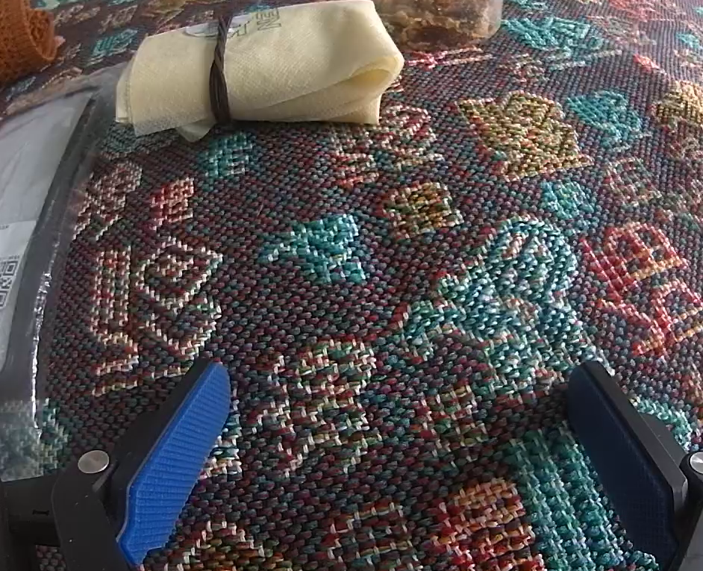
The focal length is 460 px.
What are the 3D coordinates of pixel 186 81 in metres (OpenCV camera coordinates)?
(-0.064, -0.074, 0.153)

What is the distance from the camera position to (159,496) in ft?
0.25

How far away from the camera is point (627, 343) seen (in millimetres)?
117

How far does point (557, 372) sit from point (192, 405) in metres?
0.09

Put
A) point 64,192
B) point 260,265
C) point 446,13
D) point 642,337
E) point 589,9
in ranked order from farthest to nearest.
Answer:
point 589,9 → point 446,13 → point 64,192 → point 260,265 → point 642,337

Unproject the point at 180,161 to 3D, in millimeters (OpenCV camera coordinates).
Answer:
(-70, -49, 174)

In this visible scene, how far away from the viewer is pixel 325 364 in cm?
12.4

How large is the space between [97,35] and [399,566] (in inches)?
13.98

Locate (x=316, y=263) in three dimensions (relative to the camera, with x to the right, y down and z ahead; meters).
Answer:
(-0.011, -0.007, 0.141)

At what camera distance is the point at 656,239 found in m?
0.13

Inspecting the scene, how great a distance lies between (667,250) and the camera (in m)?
0.13

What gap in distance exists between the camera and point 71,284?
5.76 inches

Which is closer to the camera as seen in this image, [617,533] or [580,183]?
[617,533]

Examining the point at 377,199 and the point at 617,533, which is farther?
the point at 377,199

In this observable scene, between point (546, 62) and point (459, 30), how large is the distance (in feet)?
0.15

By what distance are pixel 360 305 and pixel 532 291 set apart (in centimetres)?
5.1

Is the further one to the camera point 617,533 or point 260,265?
point 260,265

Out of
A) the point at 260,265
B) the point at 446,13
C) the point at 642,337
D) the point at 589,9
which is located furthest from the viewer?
the point at 589,9

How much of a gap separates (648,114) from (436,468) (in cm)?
17.5

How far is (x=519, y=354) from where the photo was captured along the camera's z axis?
120mm

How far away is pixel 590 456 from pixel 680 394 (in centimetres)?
4.1

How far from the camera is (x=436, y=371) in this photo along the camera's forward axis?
12.0 cm

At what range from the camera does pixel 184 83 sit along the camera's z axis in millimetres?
153
